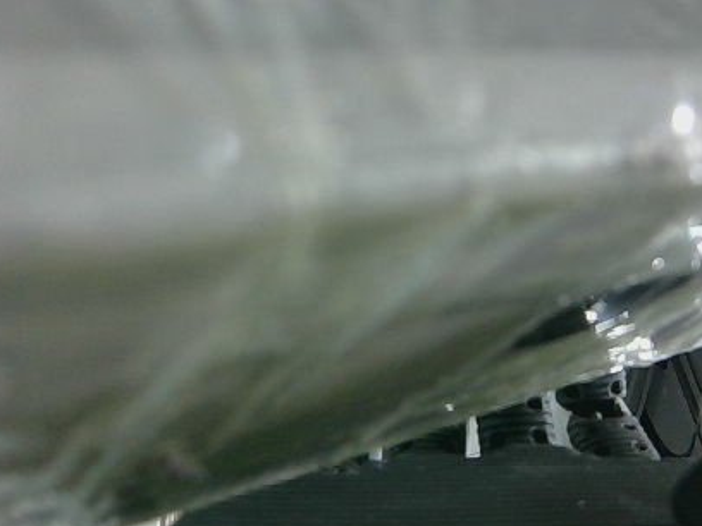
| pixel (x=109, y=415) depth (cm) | 10.7 |
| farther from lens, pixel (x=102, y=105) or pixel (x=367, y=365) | pixel (x=367, y=365) |
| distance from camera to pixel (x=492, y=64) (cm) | 7.9 |
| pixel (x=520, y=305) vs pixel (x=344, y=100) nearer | pixel (x=344, y=100) |
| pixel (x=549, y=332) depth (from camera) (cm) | 11.2 |
